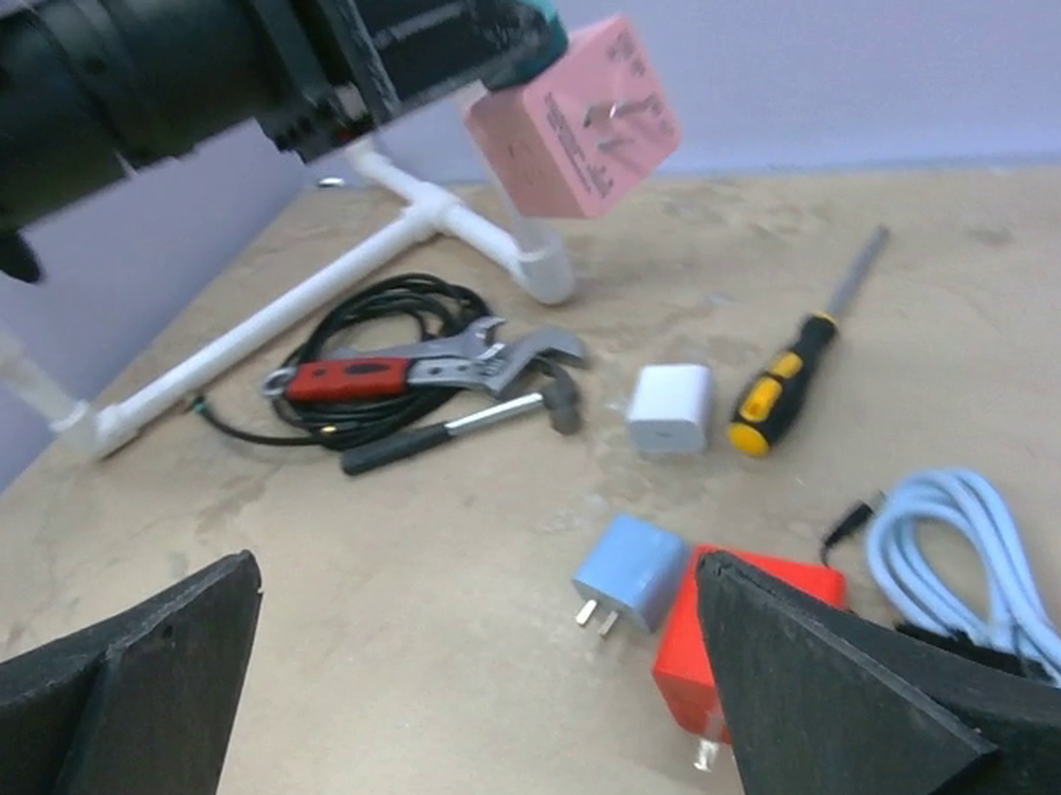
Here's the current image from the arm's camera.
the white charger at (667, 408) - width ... 0.044 m
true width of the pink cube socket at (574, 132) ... 0.074 m
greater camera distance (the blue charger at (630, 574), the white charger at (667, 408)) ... the white charger
